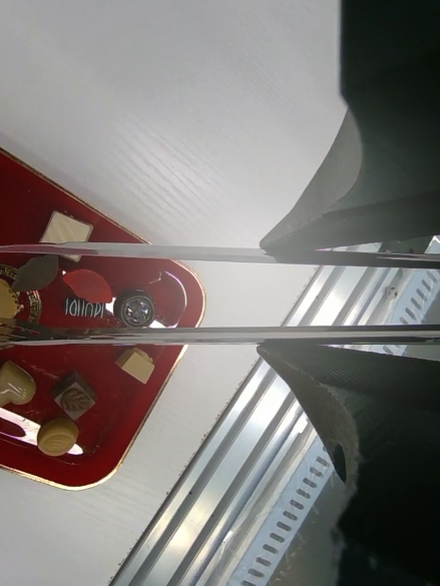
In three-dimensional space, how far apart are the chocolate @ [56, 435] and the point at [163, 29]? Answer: The direct distance between the chocolate @ [56, 435] and the point at [163, 29] works out to 28.6 cm.
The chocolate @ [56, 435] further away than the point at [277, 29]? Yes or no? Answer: no
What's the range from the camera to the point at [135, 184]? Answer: The distance between the lens and the point at [135, 184] is 27.4 cm.
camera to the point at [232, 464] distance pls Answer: The range from the camera to the point at [232, 464] is 32.2 cm.
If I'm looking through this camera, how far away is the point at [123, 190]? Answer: In this image, the depth of the point at [123, 190] is roughly 27.1 cm.
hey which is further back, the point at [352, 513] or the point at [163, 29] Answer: Checking the point at [352, 513] against the point at [163, 29], the farther from the camera turns out to be the point at [163, 29].
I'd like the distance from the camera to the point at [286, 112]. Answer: From where the picture was taken, the point at [286, 112] is about 31.5 cm away.
